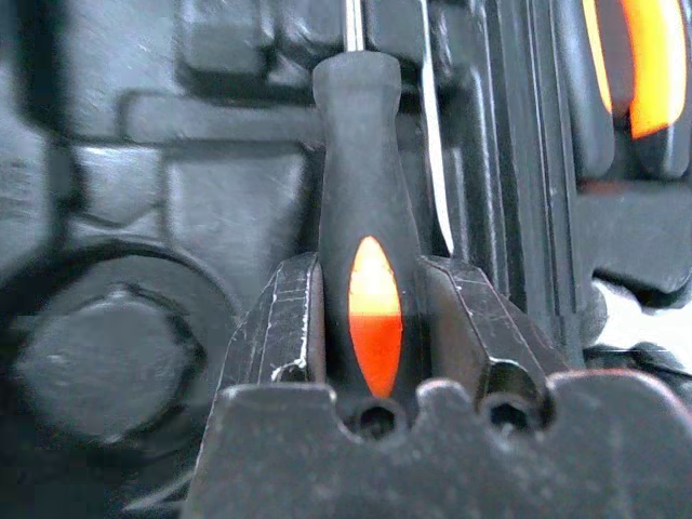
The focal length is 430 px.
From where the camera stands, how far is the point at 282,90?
106 millimetres

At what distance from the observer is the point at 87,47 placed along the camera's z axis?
0.098 meters

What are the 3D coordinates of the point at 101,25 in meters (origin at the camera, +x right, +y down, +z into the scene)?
(-0.056, -0.055, 0.100)

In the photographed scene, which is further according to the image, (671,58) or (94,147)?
(671,58)

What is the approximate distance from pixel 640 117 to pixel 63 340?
0.536ft

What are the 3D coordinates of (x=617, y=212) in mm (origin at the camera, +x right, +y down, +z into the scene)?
(78, -13, 118)

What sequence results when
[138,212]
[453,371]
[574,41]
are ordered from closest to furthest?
[453,371]
[138,212]
[574,41]

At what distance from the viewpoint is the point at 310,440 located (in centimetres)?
4.6

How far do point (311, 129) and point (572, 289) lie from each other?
7.9 centimetres

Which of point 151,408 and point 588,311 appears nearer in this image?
point 151,408

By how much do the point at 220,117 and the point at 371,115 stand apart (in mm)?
38

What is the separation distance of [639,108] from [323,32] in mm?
99

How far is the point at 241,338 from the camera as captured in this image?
2.61 inches

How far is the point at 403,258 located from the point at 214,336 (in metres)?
0.044

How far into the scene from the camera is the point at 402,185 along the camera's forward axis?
9.2 centimetres

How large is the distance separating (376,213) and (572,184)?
60mm

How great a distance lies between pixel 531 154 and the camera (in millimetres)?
110

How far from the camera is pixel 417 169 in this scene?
11.7cm

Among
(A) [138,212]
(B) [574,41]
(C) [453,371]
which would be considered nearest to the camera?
(C) [453,371]

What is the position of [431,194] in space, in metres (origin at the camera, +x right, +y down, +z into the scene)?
(0.025, -0.017, 0.114)

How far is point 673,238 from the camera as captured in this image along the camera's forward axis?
0.123 m

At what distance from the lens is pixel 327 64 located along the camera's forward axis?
0.324 ft
